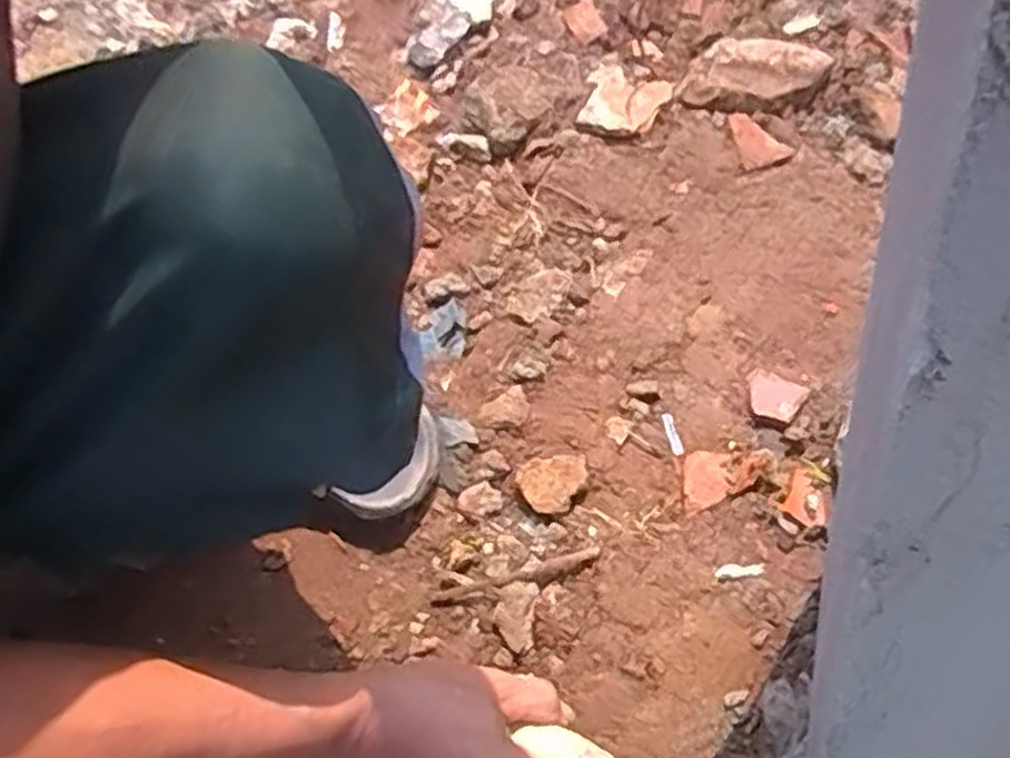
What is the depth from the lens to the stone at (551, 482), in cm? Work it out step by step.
Edges: (513, 482), (587, 482)
Actual size across the line of sight ~ 5.2 cm
Size in the image = 587 - 513 = 74 px
Focal length ~ 870 px
Distance from the camera = focal length * actual size / size in the image = 870 * 5.2 / 74 = 61.1 cm
